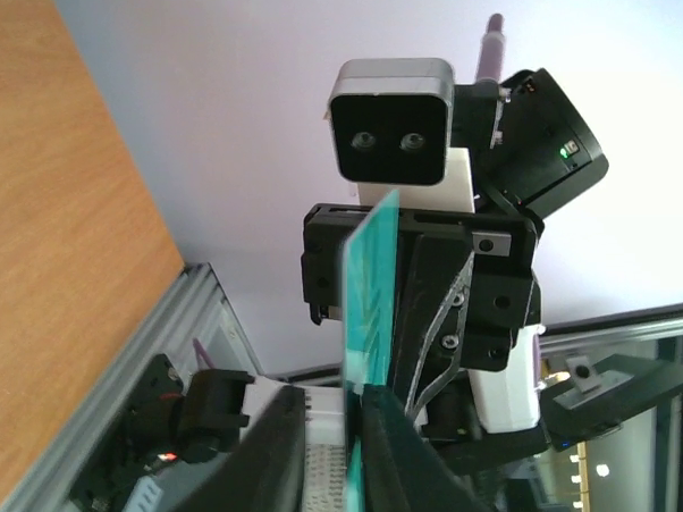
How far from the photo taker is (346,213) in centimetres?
20.0

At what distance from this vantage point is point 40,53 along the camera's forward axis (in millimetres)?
489

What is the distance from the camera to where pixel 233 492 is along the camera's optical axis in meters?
0.055

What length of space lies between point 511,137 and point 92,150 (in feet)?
1.668

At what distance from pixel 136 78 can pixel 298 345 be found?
0.526 metres

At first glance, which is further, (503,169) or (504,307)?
(503,169)

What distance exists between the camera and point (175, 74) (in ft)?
1.968

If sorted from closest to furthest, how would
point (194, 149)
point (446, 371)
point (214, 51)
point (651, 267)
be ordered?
point (446, 371)
point (214, 51)
point (194, 149)
point (651, 267)

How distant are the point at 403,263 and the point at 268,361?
0.747m

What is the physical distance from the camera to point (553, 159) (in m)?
0.231

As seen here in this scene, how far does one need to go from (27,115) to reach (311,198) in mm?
371

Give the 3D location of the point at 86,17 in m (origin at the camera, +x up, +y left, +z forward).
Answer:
(0.314, 0.336, 0.567)

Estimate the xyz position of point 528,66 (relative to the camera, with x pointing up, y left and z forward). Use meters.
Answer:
(0.242, -0.239, 0.567)

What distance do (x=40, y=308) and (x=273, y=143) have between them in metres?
0.365

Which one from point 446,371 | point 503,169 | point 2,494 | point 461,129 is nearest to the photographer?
point 461,129

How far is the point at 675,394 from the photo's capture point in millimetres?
612

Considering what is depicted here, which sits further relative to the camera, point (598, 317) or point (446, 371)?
point (598, 317)

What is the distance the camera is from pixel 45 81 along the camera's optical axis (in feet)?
1.602

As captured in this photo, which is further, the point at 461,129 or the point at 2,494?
the point at 2,494

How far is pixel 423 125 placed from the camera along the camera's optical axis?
0.154 metres

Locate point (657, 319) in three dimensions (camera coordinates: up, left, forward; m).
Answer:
(-0.105, -0.522, 0.742)

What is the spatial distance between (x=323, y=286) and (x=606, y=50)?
0.547 meters

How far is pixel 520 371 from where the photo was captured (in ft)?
1.261
